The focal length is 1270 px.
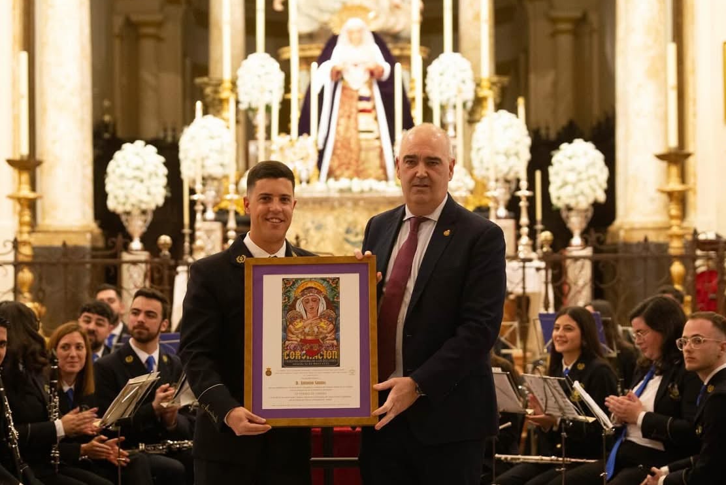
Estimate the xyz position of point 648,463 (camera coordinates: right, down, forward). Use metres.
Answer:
(1.31, 1.01, 5.84)

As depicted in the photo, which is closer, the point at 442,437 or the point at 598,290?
the point at 442,437

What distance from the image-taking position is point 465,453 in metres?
4.04

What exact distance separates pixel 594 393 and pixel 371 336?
8.90 ft

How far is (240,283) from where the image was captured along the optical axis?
4.18 m

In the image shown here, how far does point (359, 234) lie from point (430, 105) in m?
2.37

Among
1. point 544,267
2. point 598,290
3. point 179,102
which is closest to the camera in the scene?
point 544,267

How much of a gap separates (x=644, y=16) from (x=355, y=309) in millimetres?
10473

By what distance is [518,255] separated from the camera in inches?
429

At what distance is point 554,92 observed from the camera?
728 inches

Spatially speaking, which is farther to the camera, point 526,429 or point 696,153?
point 696,153

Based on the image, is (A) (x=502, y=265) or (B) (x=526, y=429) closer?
(A) (x=502, y=265)

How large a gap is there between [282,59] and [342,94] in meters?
2.46

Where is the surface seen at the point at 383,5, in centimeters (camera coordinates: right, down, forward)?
(26, -306, 1641)

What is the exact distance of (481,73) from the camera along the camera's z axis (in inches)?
558

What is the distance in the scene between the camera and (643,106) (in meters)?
13.6

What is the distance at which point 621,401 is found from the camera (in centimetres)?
578

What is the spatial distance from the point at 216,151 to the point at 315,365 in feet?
30.7

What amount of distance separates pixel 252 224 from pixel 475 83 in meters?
11.2

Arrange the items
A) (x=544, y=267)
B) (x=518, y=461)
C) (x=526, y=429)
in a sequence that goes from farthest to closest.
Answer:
(x=544, y=267), (x=526, y=429), (x=518, y=461)

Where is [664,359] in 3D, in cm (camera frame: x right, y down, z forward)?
(140, 54, 590)

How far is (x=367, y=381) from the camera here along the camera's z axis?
3.92m

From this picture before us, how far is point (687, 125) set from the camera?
13432 mm
